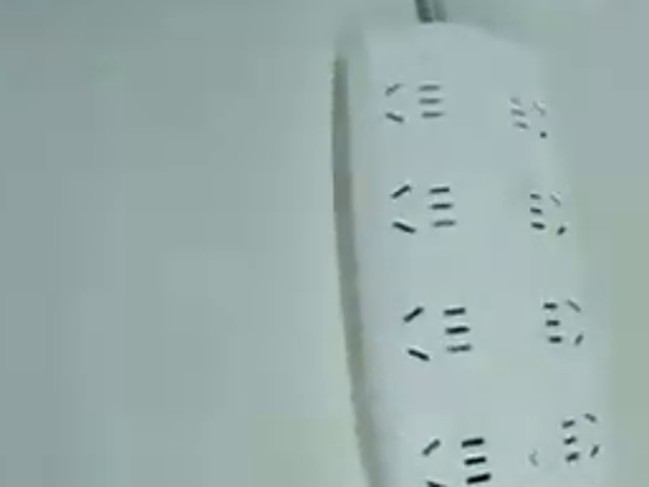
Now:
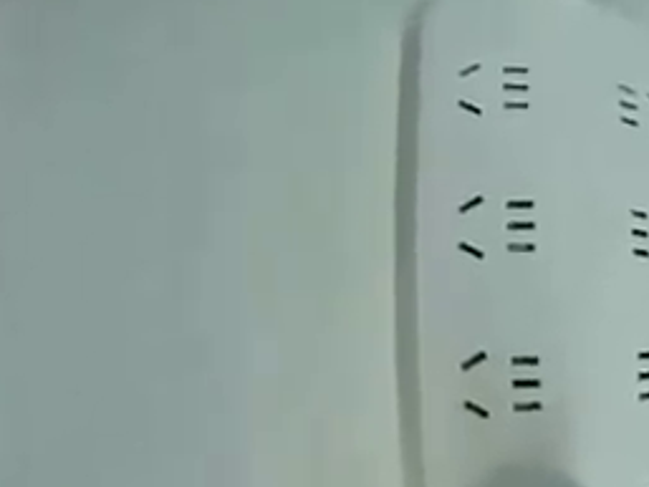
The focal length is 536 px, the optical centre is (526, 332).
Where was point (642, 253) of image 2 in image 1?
[539, 226]
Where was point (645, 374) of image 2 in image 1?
[551, 322]
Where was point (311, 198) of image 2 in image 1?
[263, 197]
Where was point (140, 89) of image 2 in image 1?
[108, 105]
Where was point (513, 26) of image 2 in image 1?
[424, 52]
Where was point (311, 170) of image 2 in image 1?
[262, 174]
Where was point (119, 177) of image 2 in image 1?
[92, 182]
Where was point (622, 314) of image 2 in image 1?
[527, 274]
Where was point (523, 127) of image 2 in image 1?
[438, 131]
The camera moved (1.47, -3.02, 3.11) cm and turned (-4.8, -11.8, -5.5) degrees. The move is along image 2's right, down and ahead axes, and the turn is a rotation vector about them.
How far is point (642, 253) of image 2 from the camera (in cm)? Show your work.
In image 1: (539, 226)
Lens distortion: small
Without the rotation = (539, 226) rotated by (4.8, 11.8, 5.5) degrees = (666, 182)
Parallax in y = 182 - 253 = -71 px
Pixels from centre = 182 - 332 = -150 px
Depth = (focal length · move down - pixels from centre · move ahead) / parallax = (536 · (-3.02) - (-150) · 3.11) / (-71) = (-1618.72 - (-466.5)) / (-71) = -1152.22 / (-71) = 16.2 cm
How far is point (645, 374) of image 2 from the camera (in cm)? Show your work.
In image 1: (551, 322)
Lens distortion: small
Without the rotation = (551, 322) rotated by (4.8, 11.8, 5.5) degrees = (668, 284)
Parallax in y = 284 - 374 = -90 px
Pixels from centre = 284 - 332 = -48 px
Depth = (focal length · move down - pixels from centre · move ahead) / parallax = (536 · (-3.02) - (-48) · 3.11) / (-90) = (-1618.72 - (-149.28)) / (-90) = -1469.44 / (-90) = 16.3 cm
